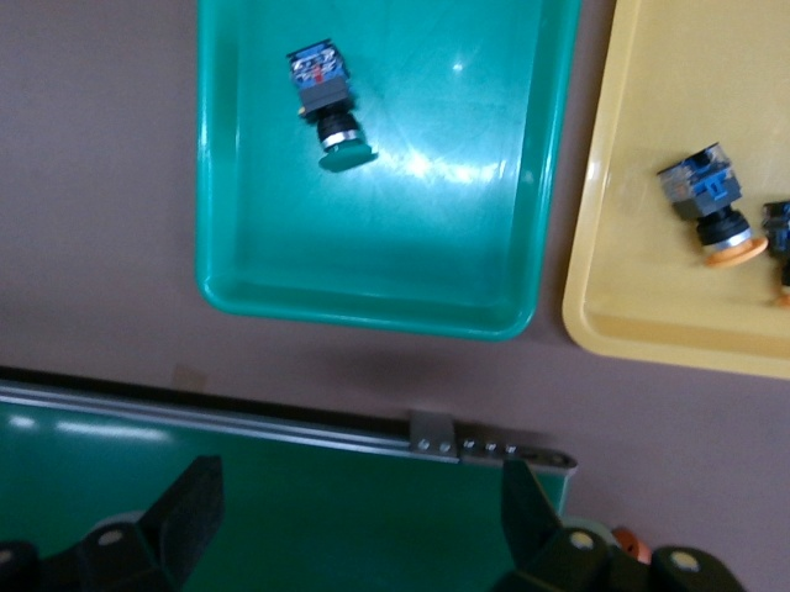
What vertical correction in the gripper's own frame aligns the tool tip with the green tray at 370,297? Up: 36 millimetres.
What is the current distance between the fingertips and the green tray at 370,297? Roughly 217 millimetres.
